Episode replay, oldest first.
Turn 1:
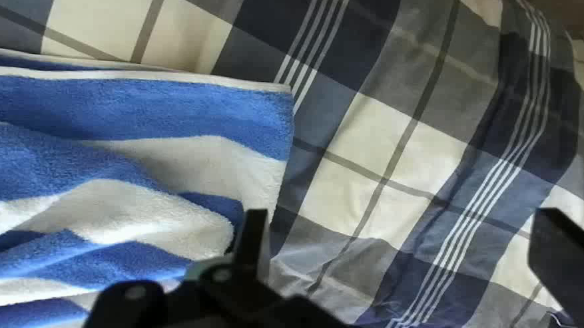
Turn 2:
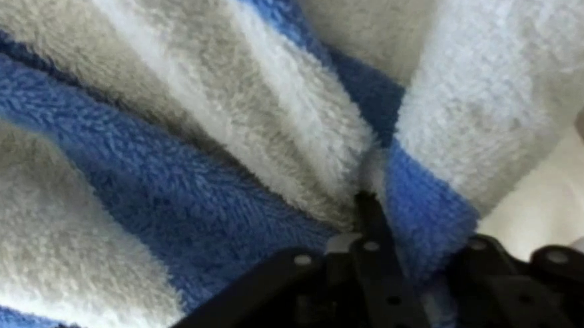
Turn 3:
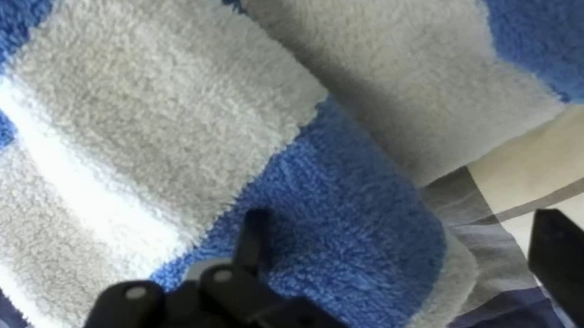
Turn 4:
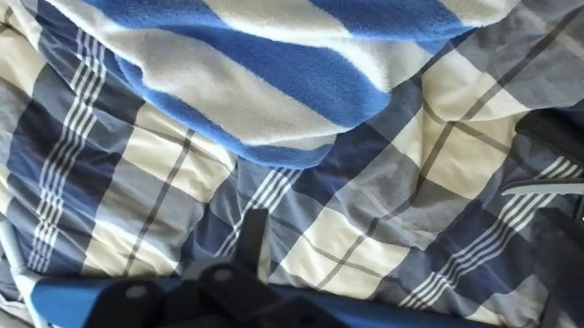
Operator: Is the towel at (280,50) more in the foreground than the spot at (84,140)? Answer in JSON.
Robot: {"estimate": true}
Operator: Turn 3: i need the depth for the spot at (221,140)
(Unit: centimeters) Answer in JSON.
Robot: {"estimate_cm": 15.2}
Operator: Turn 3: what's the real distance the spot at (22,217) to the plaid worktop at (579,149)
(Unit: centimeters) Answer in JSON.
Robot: {"estimate_cm": 26.6}
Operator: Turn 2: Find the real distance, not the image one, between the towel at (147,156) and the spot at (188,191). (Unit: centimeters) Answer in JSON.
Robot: {"estimate_cm": 1.6}
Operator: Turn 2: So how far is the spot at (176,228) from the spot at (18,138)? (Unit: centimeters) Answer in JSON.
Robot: {"estimate_cm": 5.2}
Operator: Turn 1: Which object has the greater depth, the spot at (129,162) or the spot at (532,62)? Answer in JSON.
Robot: {"estimate": "spot at (532,62)"}
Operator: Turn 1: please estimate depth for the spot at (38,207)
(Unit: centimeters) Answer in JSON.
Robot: {"estimate_cm": 46.2}
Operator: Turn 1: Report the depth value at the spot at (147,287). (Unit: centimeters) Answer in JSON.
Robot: {"estimate_cm": 11.0}
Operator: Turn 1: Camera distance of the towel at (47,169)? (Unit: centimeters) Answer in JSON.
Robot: {"estimate_cm": 45.4}
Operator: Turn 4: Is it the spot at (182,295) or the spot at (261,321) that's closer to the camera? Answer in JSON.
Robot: {"estimate": "spot at (261,321)"}
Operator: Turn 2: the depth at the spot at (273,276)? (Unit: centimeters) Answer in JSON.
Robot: {"estimate_cm": 11.3}
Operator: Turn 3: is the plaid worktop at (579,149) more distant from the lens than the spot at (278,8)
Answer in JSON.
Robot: {"estimate": true}
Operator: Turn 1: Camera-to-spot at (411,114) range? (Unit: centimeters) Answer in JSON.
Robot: {"estimate_cm": 53.6}
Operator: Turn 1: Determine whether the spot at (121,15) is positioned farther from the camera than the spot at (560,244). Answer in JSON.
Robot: {"estimate": true}
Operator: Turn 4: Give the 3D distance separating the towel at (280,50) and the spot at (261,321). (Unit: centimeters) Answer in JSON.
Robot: {"estimate_cm": 42.6}
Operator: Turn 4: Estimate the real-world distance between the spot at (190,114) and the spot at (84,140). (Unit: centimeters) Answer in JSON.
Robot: {"estimate_cm": 29.8}
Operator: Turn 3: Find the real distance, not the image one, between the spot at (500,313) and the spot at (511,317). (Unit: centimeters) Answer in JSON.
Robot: {"estimate_cm": 0.8}
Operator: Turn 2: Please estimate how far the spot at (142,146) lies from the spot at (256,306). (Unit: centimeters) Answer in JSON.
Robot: {"estimate_cm": 6.6}
